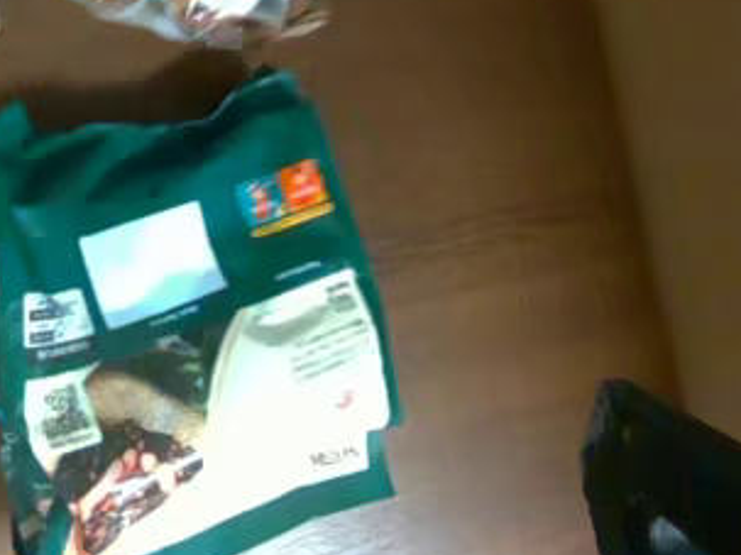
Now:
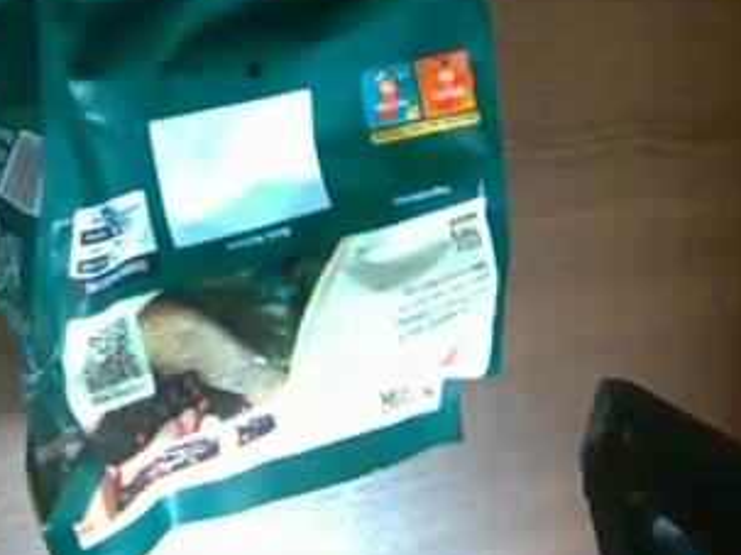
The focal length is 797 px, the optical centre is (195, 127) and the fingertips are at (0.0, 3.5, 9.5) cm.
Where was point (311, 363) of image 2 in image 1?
[230, 410]
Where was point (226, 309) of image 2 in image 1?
[153, 371]
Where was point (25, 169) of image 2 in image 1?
out of view
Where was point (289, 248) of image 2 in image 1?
[199, 322]
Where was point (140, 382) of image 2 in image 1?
[89, 432]
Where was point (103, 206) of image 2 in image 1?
[47, 296]
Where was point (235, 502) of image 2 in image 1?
out of view
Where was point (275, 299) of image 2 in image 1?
[191, 359]
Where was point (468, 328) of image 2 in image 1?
[359, 374]
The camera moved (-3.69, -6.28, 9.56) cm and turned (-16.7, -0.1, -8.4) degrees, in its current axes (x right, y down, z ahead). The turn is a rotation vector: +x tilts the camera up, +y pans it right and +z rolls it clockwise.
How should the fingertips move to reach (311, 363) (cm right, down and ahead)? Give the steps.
Same point in image 1: (230, 410)
Lens distortion: small
Without the rotation = (230, 410) rotated by (16.7, 0.1, 8.4) degrees = (206, 169)
Disparity in y = 169 - 363 = -194 px
Pixels from centre = 169 - 127 = 42 px
Depth = (focal length · move down - pixels from centre · move ahead) / disparity = (797 · (-6.28) - 42 · 9.56) / (-194) = (-5005.16 - 401.52) / (-194) = -5406.68 / (-194) = 27.9 cm
Right of the camera = (x - centre x) · depth / focal length = (311 - 195) · 27.9 / 797 = 4.1 cm
Down from the camera = (y - centre y) · depth / focal length = (363 - 127) · 27.9 / 797 = 8.3 cm
From the fingertips = (right, down, depth) - fingertips = (4.1, 8.3, 27.9) - (0.0, 3.5, 9.5) = (4.1, 4.8, 18.4) cm
Between the fingers? no
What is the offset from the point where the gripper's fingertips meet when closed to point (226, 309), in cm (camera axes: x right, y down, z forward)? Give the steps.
Same point in image 1: (153, 371)
Lens distortion: small
Without the rotation = (153, 371) rotated by (16.7, 0.1, 8.4) degrees = (139, 124)
Disparity in y = 124 - 309 = -185 px
Pixels from centre = 124 - 127 = -3 px
Depth = (focal length · move down - pixels from centre · move ahead) / disparity = (797 · (-6.28) - (-3) · 9.56) / (-185) = (-5005.16 - (-28.68)) / (-185) = -4976.48 / (-185) = 26.9 cm
Right of the camera = (x - centre x) · depth / focal length = (226 - 195) · 26.9 / 797 = 1.0 cm
Down from the camera = (y - centre y) · depth / focal length = (309 - 127) · 26.9 / 797 = 6.1 cm
From the fingertips = (right, down, depth) - fingertips = (1.0, 6.1, 26.9) - (0.0, 3.5, 9.5) = (1.0, 2.6, 17.4) cm
Between the fingers? no
